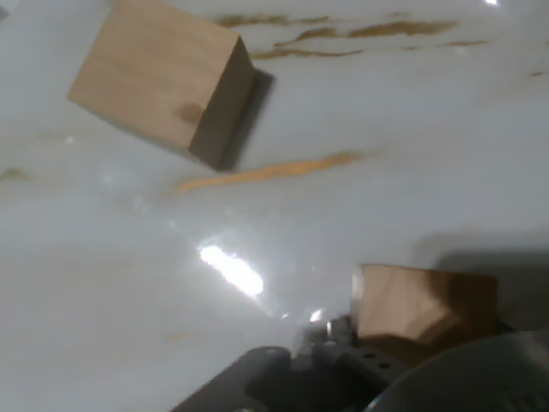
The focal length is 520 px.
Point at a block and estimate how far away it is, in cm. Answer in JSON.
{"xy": [164, 80], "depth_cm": 19.4}
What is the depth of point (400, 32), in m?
0.24
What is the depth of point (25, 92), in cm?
24.4
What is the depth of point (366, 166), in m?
0.24
